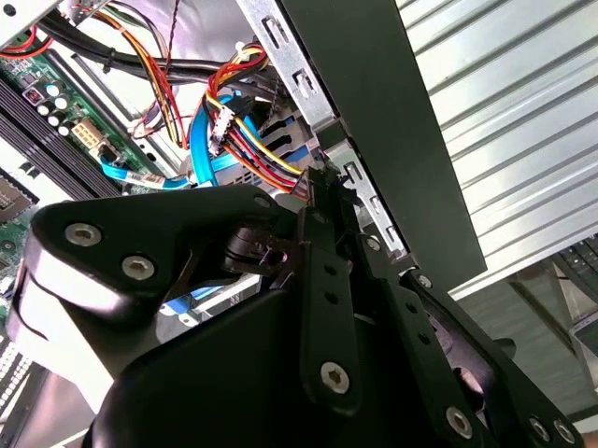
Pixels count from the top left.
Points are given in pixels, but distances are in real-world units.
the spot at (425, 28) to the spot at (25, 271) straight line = 331 millimeters
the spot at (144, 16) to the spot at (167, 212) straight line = 224 millimeters
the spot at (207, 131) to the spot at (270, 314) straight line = 102 millimeters
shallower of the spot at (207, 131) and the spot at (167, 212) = the spot at (167, 212)
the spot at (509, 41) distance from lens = 320 millimeters
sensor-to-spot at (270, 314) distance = 81 millimeters
